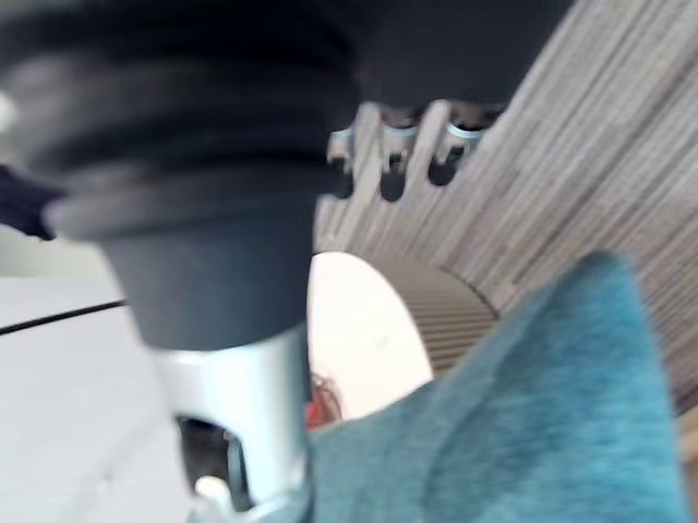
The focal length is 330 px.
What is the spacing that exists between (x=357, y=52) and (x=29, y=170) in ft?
0.203

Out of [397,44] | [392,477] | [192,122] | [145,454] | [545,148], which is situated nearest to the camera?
[192,122]

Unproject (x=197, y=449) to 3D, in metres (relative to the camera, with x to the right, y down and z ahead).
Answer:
(-0.029, 0.037, 0.068)

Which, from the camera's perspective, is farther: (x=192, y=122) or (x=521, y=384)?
(x=521, y=384)

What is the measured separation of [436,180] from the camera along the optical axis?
0.178 metres

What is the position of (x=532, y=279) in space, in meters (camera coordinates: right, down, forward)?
(0.363, 0.014, 0.617)

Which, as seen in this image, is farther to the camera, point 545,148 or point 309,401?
point 545,148

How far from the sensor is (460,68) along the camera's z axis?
0.084 meters

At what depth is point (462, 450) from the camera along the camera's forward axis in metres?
0.081

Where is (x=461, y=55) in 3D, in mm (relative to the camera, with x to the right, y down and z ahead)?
(30, -53, 81)

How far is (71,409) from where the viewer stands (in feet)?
2.968

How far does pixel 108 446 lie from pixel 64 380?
279 mm

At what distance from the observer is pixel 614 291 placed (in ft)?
0.222

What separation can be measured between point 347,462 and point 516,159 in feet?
2.201

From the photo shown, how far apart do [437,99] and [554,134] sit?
622mm

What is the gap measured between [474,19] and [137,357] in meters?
1.308

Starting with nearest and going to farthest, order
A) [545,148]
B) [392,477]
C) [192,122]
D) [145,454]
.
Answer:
[192,122], [392,477], [545,148], [145,454]

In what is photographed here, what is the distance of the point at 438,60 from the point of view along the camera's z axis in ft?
0.265

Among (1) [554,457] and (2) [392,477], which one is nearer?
(1) [554,457]

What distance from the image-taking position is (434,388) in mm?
104

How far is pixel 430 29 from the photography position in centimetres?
7.2

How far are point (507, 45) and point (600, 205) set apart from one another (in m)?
0.605

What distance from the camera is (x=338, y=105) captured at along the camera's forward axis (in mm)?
62
